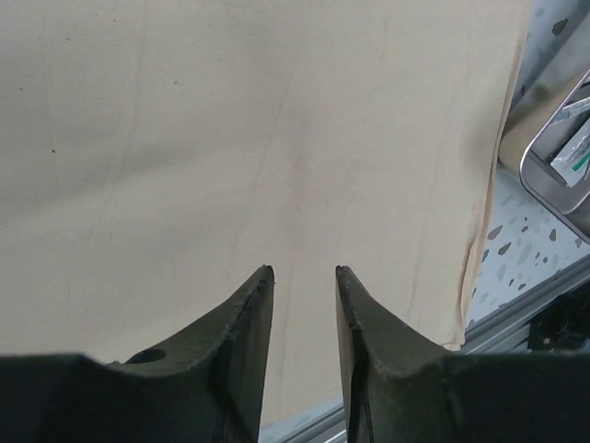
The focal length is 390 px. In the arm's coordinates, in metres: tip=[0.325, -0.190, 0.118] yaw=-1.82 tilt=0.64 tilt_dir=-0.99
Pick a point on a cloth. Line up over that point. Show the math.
Cloth: pixel (214, 121)
Spot straight below the gripper: (236, 192)
Offset right in the picture ≈ -0.008 m
Offset up in the picture ≈ 0.041 m
Picture right, in the arm's axes = (cos(yaw), sin(yaw)) = (cos(-1.82), sin(-1.82)) = (-0.247, -0.969)
Picture up, in the arm's axes = (-sin(yaw), cos(yaw)) = (0.969, -0.247)
Move = offset right × picture right + offset up × picture up = -0.008 × (-0.247, -0.969) + 0.041 × (0.969, -0.247) = (0.042, -0.002) m
Target = tip + move = (0.325, -0.190) + (0.042, -0.002) = (0.367, -0.192) m
Distance to move = √(0.042² + (-0.002)²) = 0.042 m
Lined up before moving (within 0.02 m)? 0.042 ≥ 0.02, so no
